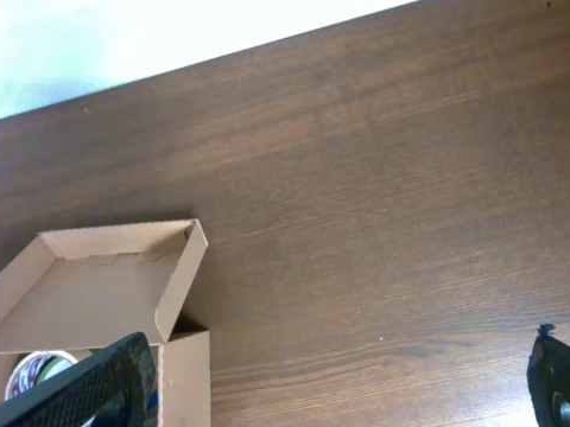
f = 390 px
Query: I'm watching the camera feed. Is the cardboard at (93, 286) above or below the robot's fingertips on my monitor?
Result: Above.
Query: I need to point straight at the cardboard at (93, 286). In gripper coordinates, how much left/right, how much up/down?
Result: 27.6 centimetres left, then 17.8 centimetres down.
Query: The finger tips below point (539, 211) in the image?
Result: Yes.
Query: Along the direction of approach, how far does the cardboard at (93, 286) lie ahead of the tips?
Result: Roughly 27.5 centimetres.
